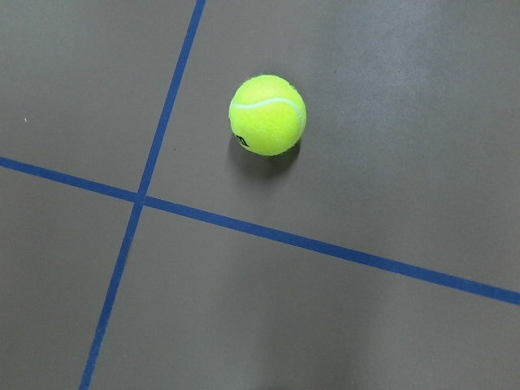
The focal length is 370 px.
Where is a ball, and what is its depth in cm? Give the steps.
Location: (268, 114)
Edges: (239, 87), (295, 143)
Span in pixels = √((295 - 239)² + (143 - 87)²) = 79 px
Physical span ≈ 6.6 cm
Depth = focal length · physical span / span in pixels = 370 · 6.6 / 79 = 30.9 cm
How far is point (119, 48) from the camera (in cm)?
40.7
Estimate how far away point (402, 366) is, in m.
0.319
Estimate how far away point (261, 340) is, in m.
0.342
